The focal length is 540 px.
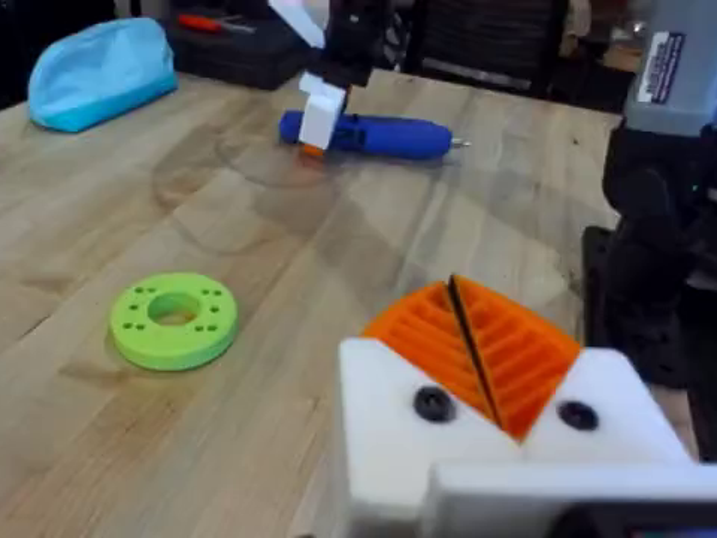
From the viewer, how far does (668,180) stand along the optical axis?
0.394 metres

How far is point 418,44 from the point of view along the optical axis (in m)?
1.835

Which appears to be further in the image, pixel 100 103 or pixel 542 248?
pixel 100 103

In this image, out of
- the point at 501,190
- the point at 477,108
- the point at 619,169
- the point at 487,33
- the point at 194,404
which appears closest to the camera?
the point at 194,404

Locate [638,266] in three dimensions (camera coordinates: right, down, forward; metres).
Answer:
(0.214, -0.002, 0.438)

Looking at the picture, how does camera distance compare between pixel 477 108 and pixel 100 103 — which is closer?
pixel 100 103

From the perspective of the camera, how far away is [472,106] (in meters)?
0.845

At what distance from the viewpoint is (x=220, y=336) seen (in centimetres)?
36.7

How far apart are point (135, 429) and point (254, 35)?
0.663 metres

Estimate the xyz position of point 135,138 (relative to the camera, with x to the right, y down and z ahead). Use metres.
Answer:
(-0.267, -0.156, 0.632)

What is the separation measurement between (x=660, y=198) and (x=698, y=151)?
3.5 centimetres

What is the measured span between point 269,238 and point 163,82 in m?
0.371

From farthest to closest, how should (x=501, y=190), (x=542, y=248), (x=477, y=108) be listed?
1. (x=477, y=108)
2. (x=501, y=190)
3. (x=542, y=248)

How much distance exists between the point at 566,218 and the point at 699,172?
0.703 feet

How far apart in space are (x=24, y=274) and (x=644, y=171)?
1.541ft

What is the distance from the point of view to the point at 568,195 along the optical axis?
2.114 ft

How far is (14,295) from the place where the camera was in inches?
15.58

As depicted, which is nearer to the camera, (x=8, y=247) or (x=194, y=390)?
(x=194, y=390)

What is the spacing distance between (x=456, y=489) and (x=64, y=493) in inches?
10.96

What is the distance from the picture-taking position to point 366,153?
0.668 metres

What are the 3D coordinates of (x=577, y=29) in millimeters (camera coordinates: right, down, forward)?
(608, -671, 1588)

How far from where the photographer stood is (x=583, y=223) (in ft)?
1.949

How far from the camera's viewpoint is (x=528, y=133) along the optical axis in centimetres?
77.9
